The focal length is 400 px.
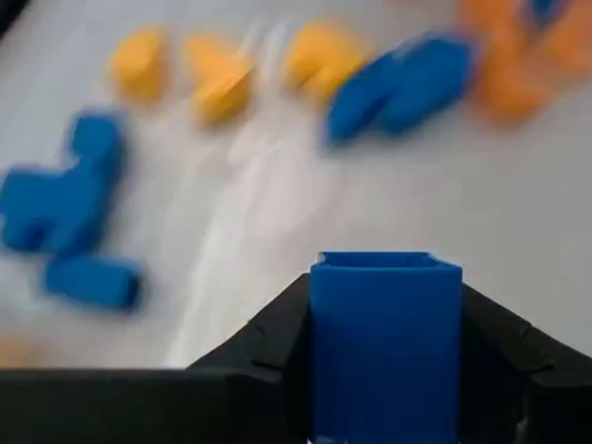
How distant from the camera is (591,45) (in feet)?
1.252

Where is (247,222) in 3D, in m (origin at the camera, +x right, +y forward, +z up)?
(-0.037, 0.315, -0.001)

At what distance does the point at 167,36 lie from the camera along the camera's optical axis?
38.2cm

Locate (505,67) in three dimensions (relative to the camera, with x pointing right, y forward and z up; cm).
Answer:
(19.4, 35.5, 14.4)

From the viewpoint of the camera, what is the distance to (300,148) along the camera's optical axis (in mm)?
344

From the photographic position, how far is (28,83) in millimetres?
351

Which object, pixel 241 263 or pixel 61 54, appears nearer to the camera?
pixel 241 263

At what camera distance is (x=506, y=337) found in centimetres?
6.7

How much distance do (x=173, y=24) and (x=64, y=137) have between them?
5.87 inches

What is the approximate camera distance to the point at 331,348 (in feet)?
0.258

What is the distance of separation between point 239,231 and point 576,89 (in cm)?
37.6

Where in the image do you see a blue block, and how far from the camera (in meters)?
[385,345], 0.078 meters

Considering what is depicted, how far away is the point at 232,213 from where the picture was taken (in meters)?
0.317

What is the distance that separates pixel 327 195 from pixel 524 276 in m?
0.175

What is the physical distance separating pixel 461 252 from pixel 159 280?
23.4cm

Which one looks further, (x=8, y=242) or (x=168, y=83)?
(x=168, y=83)

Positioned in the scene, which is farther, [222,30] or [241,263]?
[222,30]

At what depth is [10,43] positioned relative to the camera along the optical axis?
36.5 cm
